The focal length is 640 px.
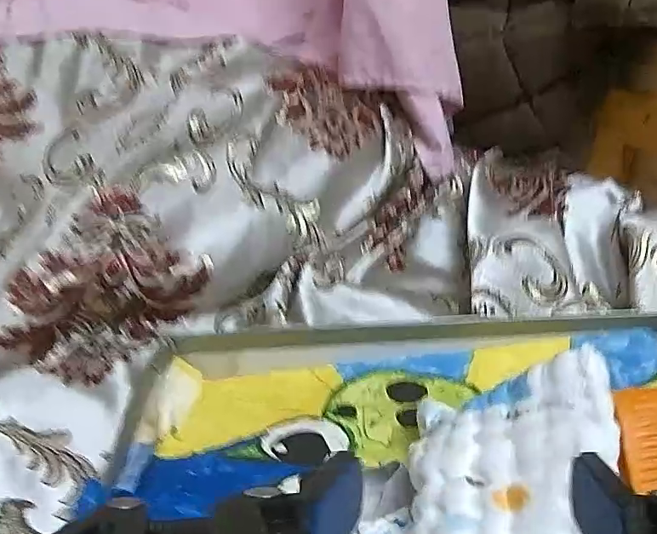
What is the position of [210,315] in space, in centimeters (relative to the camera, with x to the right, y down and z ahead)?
(-9.0, 3.5, 47.9)

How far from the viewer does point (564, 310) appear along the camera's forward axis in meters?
0.46

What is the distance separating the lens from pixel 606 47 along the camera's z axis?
631 millimetres

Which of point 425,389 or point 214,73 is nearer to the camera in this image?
point 425,389

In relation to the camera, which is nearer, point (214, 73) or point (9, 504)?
point (9, 504)

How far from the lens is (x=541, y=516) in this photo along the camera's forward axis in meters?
0.23

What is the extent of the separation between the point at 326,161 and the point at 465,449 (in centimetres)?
36.9

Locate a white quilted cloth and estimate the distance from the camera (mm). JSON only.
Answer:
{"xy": [515, 518], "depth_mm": 235}

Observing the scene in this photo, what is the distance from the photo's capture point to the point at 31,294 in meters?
0.41

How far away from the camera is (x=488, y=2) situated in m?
0.69

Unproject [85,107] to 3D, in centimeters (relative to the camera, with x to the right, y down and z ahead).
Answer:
(-23.2, -14.8, 55.5)

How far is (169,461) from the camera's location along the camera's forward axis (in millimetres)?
349

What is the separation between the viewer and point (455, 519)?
0.800ft

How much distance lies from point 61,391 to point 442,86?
49.7 cm

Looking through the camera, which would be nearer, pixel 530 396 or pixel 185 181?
pixel 530 396

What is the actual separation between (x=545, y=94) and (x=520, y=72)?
0.04m

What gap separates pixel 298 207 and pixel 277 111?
10.1 cm

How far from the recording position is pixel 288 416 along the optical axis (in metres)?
0.38

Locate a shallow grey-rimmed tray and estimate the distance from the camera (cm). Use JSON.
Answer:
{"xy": [425, 333], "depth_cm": 41.9}
